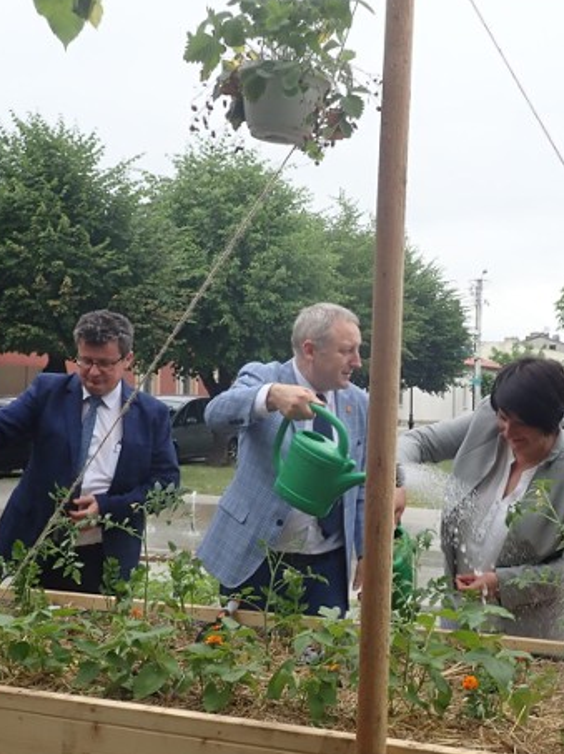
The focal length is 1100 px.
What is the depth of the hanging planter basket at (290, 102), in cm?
202.9
